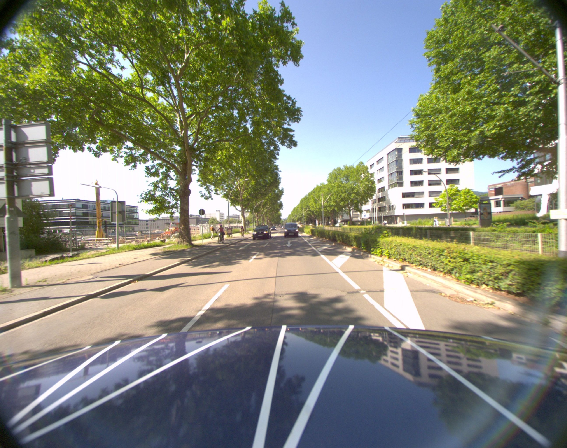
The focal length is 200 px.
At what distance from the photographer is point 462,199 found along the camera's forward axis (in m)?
36.1

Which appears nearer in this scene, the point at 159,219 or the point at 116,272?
the point at 116,272

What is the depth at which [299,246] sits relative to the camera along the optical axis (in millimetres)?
16063

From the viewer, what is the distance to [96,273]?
758cm

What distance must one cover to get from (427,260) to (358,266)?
2582mm

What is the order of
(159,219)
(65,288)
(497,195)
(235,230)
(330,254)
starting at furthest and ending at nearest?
(497,195)
(235,230)
(159,219)
(330,254)
(65,288)

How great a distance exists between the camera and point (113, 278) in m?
6.94

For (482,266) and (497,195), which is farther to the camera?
(497,195)

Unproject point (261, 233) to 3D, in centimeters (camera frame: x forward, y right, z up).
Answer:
(2311, -265, -86)

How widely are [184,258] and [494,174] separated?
29498 millimetres

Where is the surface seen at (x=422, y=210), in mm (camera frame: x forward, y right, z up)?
(58388, 40514, 4436)

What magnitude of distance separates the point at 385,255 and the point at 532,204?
251 feet

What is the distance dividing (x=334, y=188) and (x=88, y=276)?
61510 mm

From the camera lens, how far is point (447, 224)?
28073 millimetres

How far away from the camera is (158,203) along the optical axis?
1438 cm

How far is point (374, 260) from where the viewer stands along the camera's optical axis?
27.8 feet

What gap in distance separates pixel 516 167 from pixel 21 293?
3606 centimetres

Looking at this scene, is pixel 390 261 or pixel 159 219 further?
pixel 159 219

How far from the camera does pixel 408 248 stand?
21.6 ft

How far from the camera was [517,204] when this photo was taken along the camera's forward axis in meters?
54.7

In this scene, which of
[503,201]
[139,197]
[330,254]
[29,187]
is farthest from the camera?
[503,201]

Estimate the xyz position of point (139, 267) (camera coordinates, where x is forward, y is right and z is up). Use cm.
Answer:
(861, -627, -179)

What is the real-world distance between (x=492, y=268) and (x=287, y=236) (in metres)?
21.7
